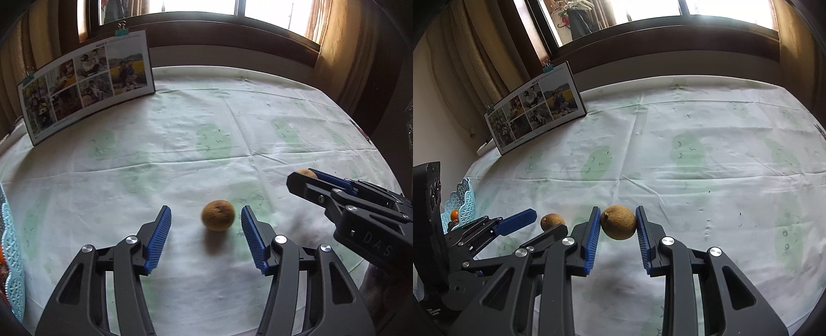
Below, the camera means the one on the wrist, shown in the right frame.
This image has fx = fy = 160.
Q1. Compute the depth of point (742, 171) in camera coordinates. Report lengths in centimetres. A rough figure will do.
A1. It's about 14 centimetres away.

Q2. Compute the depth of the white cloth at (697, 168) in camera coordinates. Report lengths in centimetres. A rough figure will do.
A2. It's about 17 centimetres away.

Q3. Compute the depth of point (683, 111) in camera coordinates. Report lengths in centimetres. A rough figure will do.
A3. It's about 25 centimetres away.

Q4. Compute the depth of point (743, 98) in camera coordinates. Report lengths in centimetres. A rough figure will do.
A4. It's about 23 centimetres away.

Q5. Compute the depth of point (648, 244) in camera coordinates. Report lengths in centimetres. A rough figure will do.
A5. It's about 8 centimetres away.

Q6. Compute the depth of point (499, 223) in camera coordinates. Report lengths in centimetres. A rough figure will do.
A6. It's about 13 centimetres away.

